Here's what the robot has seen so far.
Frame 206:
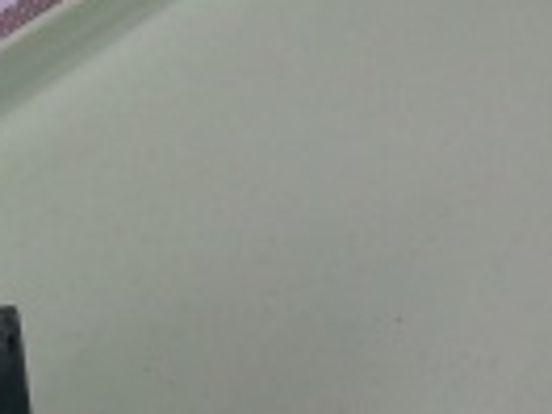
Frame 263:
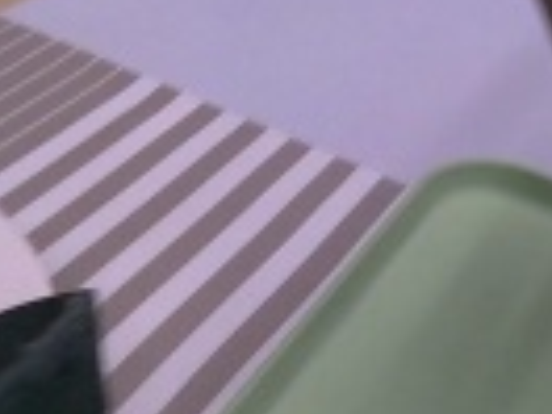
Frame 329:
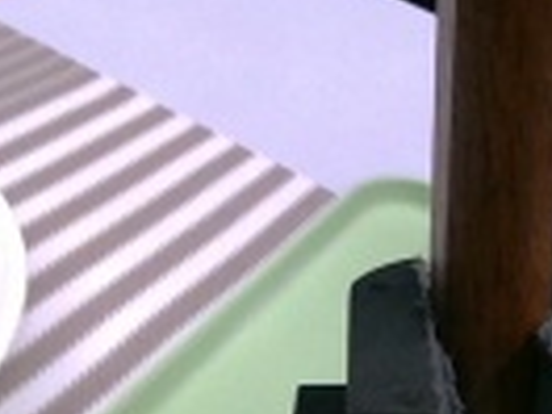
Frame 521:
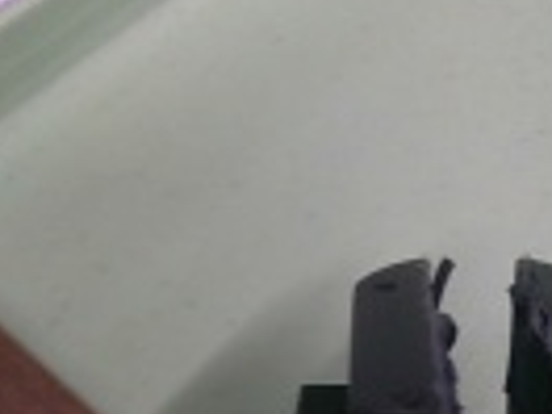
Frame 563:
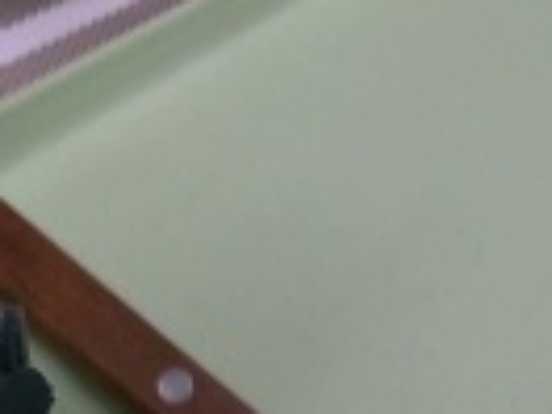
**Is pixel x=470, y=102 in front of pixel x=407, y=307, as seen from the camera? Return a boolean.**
False

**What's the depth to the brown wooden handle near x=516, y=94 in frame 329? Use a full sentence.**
Along the camera's viewing axis, the brown wooden handle near x=516, y=94 in frame 329 is 7.6cm out.

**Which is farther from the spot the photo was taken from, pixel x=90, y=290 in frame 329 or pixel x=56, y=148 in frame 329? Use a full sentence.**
Between pixel x=90, y=290 in frame 329 and pixel x=56, y=148 in frame 329, the greater distance from the camera belongs to pixel x=56, y=148 in frame 329.

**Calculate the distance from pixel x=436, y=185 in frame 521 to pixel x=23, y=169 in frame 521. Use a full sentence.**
The segment joining pixel x=436, y=185 in frame 521 and pixel x=23, y=169 in frame 521 has a length of 6.1cm.

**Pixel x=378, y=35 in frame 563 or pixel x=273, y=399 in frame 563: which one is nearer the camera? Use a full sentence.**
When pixel x=378, y=35 in frame 563 and pixel x=273, y=399 in frame 563 are compared by distance to the camera, the closer is pixel x=273, y=399 in frame 563.

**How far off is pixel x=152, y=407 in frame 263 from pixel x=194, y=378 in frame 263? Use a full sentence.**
Between pixel x=194, y=378 in frame 263 and pixel x=152, y=407 in frame 263, the distance is 1.7cm.

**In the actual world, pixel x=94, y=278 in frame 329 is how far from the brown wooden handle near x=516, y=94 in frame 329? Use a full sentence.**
The brown wooden handle near x=516, y=94 in frame 329 lies at a distance from pixel x=94, y=278 in frame 329 of about 29.0cm.

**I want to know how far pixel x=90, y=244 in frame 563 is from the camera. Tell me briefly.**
Pixel x=90, y=244 in frame 563 is at a depth of 19.3cm.

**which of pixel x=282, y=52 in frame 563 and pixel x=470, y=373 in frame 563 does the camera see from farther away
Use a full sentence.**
Ranking pixel x=282, y=52 in frame 563 and pixel x=470, y=373 in frame 563 by depth, the farther comes out as pixel x=282, y=52 in frame 563.

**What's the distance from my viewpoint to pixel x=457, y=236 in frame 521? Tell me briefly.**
Pixel x=457, y=236 in frame 521 appears at a camera distance of 13.7cm.

